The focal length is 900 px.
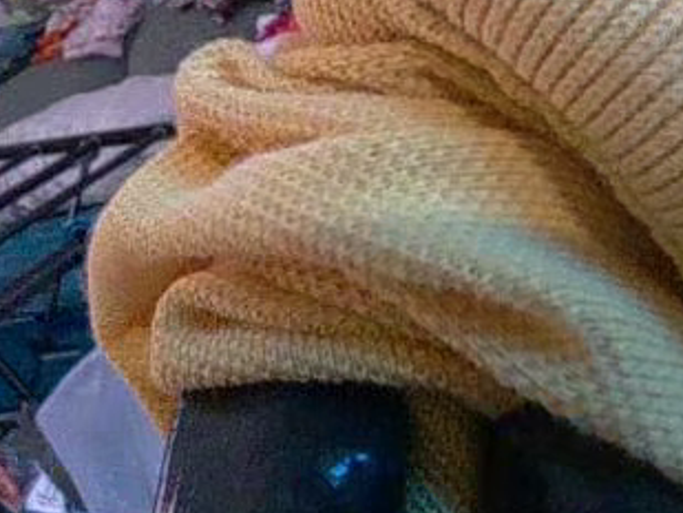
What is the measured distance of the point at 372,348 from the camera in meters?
0.064

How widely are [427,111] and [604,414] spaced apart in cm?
2.4

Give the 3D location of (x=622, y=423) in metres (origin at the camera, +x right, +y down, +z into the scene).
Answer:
(0.019, 0.011, 0.061)

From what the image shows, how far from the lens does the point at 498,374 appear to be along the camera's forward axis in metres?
0.062

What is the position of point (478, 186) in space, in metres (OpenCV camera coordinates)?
(0.009, -0.005, 0.060)

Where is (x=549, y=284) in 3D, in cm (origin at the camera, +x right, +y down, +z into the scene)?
(1.4, 0.2, 6.0)

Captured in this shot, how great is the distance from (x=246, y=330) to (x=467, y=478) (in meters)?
0.019

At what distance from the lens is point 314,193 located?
0.202ft

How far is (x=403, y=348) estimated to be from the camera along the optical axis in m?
0.064

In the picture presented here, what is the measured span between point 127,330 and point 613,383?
0.046 metres

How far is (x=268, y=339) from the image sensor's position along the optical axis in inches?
2.60

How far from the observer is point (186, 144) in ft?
0.245

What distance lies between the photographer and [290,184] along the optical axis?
63mm

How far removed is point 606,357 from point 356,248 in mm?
18

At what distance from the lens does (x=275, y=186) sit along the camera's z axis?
0.063m

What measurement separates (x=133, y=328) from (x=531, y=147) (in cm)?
4.3

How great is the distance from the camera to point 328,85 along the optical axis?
6.5 cm
